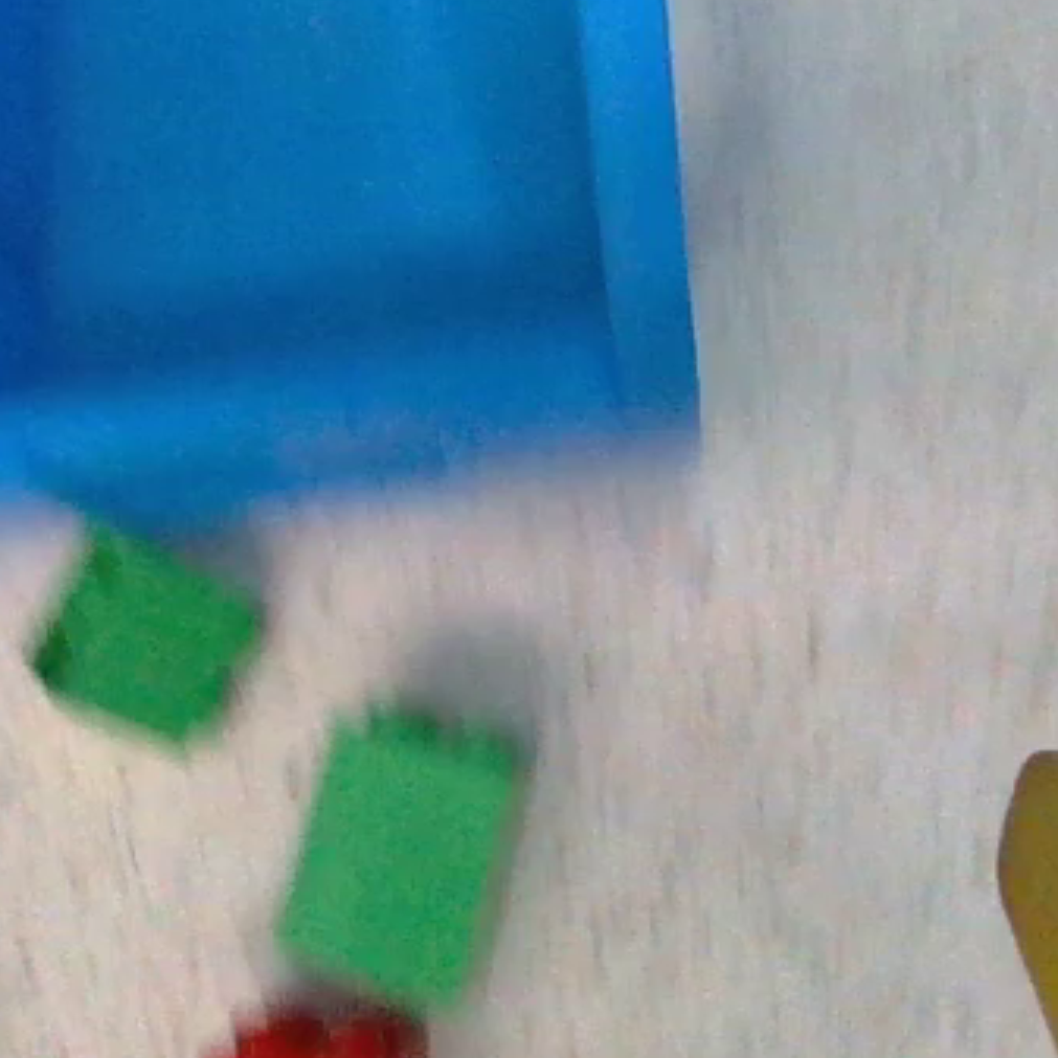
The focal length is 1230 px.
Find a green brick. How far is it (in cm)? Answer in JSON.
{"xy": [394, 855], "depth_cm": 19.9}
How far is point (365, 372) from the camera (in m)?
0.20
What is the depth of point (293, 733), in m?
0.24
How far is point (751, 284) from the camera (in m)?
0.25
